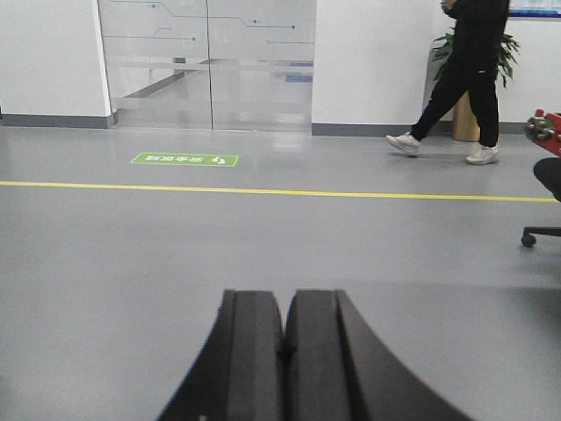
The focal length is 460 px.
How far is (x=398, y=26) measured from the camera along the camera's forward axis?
374.2cm

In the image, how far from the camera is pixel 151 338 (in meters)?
1.54

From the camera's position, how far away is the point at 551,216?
250.0cm

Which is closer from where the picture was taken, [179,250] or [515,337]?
[515,337]

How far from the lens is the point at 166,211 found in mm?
2499

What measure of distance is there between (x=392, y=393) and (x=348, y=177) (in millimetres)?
3000

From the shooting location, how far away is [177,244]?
2.15 metres

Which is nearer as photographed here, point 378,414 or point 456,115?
point 378,414

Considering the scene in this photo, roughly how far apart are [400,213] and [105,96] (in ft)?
9.38

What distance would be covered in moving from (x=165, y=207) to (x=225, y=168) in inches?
29.63

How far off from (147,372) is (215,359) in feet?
4.71

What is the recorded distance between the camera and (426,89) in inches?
156.72

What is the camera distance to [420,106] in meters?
3.95

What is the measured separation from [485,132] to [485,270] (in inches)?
65.07

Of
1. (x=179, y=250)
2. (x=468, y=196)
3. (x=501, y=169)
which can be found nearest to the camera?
(x=179, y=250)

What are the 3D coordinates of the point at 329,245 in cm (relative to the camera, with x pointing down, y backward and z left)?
(16.2, -216.0, -23.2)

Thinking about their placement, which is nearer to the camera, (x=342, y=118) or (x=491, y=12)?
(x=491, y=12)

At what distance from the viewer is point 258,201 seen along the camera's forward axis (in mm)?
2651

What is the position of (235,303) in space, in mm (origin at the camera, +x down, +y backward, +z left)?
(22, -112, 11)

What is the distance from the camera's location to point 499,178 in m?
3.06

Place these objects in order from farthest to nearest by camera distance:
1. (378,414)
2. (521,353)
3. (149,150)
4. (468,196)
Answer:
(149,150), (468,196), (521,353), (378,414)

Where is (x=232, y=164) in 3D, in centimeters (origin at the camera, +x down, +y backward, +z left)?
(-32.7, -325.8, 33.3)

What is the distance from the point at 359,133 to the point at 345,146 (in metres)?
0.40
